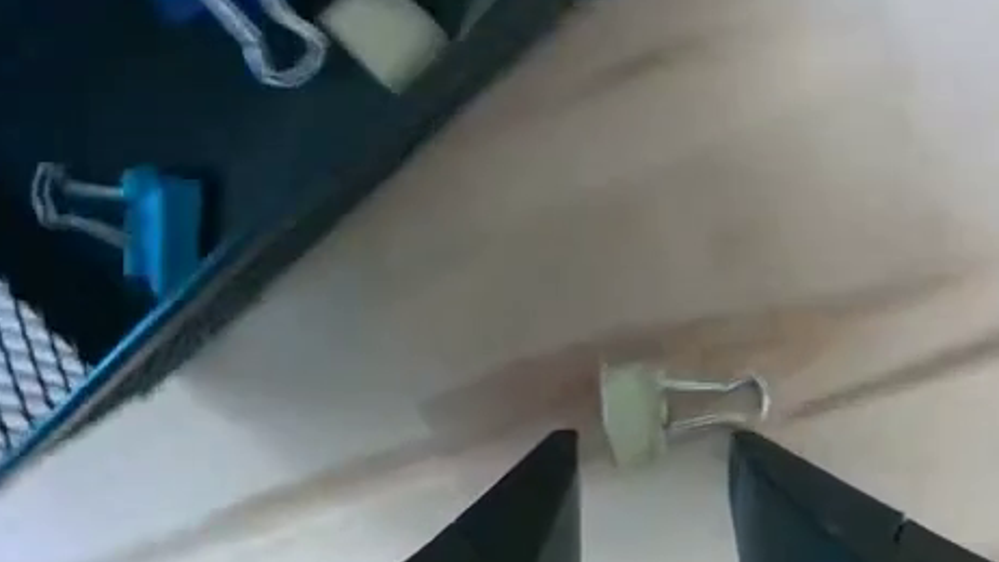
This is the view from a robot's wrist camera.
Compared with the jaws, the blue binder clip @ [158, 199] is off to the left.
